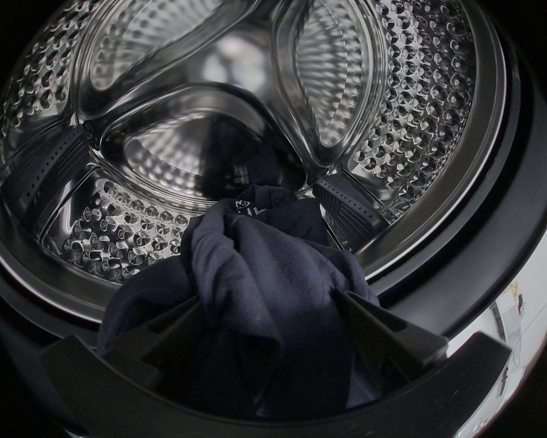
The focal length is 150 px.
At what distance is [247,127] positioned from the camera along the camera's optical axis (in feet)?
0.657

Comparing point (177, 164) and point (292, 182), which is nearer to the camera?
point (177, 164)

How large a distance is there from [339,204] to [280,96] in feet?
0.587

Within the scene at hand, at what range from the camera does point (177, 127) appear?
0.171 meters

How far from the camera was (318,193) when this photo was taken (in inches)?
10.30

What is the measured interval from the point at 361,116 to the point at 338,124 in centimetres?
4.9

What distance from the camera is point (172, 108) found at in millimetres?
146

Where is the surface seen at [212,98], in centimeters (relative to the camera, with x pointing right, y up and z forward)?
(-8.0, 15.7, 15.1)

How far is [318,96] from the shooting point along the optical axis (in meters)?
0.187

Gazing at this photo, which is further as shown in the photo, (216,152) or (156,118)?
(216,152)

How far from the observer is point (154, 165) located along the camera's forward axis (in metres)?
0.199

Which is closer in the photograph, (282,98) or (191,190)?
(282,98)

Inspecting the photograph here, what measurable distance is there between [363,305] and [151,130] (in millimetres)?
300

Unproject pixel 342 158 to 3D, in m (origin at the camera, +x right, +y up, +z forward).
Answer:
(0.139, 0.122, 0.270)

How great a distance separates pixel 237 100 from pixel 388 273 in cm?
25.2

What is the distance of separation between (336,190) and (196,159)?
0.237 meters

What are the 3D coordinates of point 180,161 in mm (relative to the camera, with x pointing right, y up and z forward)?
(-157, 98, 215)

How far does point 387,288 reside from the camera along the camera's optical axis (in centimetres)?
8.4

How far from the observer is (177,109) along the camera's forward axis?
149 millimetres

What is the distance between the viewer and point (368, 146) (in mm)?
222

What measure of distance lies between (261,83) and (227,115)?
64 mm
